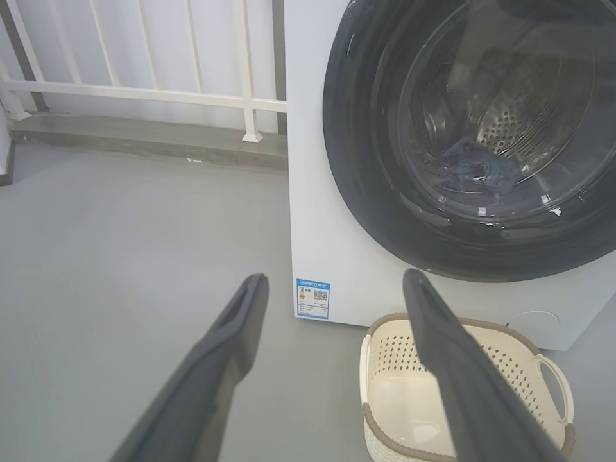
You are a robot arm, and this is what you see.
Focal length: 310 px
Question: From the camera's point of view, is the surface at 238,94 or the washing machine at pixel 313,192 farther away?
Answer: The surface at 238,94

Question: Which is nearer in depth, the basket at pixel 531,379 or the blue label at pixel 313,299?
Answer: The basket

Question: When you look at this picture and think about how far things are from the camera, which would you say is nearer, the white railing at pixel 126,93 or the surface at 194,224?
Answer: The surface at 194,224

Question: the depth at the surface at 498,239?
Answer: 44.3 cm

Question: I want the one farther from the camera, the surface at 128,353 or the surface at 493,126.
Answer: The surface at 128,353

